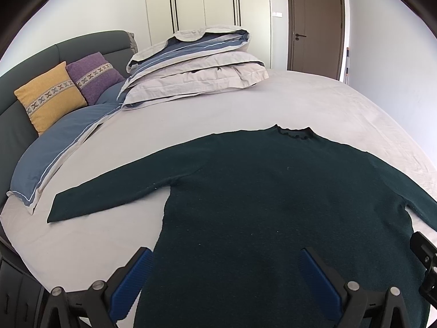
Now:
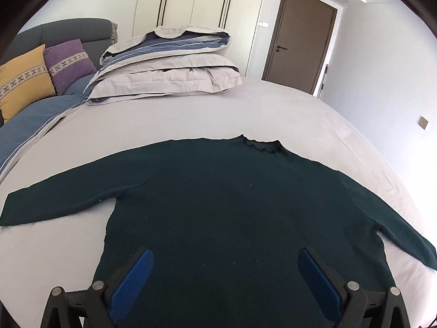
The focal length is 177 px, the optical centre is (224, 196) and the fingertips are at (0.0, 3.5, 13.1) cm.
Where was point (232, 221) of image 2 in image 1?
[276, 198]
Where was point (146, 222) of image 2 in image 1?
[201, 202]
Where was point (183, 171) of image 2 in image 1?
[229, 159]
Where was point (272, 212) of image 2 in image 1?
[309, 189]
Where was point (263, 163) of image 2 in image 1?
[297, 149]
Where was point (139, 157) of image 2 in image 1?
[187, 150]
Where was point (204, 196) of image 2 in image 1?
[250, 178]
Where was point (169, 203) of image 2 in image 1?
[220, 186]
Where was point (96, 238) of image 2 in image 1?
[156, 219]
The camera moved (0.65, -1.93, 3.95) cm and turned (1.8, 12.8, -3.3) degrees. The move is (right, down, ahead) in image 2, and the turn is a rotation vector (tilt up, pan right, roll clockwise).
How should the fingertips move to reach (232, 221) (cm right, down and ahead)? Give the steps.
Same point in image 1: (276, 198)
Lens distortion: small
Corrected for the turn = (276, 198) rotated by (-1.8, -12.8, 3.3) degrees = (235, 205)
Parallax in y = 205 - 221 = -16 px
Pixels from centre = 205 - 196 = 9 px
Depth = (focal length * move down - pixels from centre * move ahead) / parallax = (177 * (-1.93) - 9 * 3.95) / (-16) = (-341.61 - 35.55) / (-16) = -377.16 / (-16) = 23.6 cm
Right of the camera = (x - centre x) * depth / focal length = (232 - 224) * 23.6 / 177 = 1.1 cm
Down from the camera = (y - centre y) * depth / focal length = (221 - 196) * 23.6 / 177 = 3.3 cm
From the fingertips = (right, down, depth) - fingertips = (1.1, 3.3, 23.6) - (0.0, 3.5, 13.1) = (1.1, -0.2, 10.5) cm
If I closed now, would that point be between the fingertips? no
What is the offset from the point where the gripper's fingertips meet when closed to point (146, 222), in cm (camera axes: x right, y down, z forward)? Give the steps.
Same point in image 1: (201, 202)
Lens distortion: too large to triangulate
Depth by eye ~ 21.0 cm
Right of the camera ~ -10.0 cm
Down from the camera ~ 3.3 cm
From the fingertips = (right, down, depth) - fingertips = (-10.0, 3.3, 21.0) - (0.0, 3.5, 13.1) = (-10.0, -0.2, 7.9) cm
If I closed now, would that point be between the fingertips? no
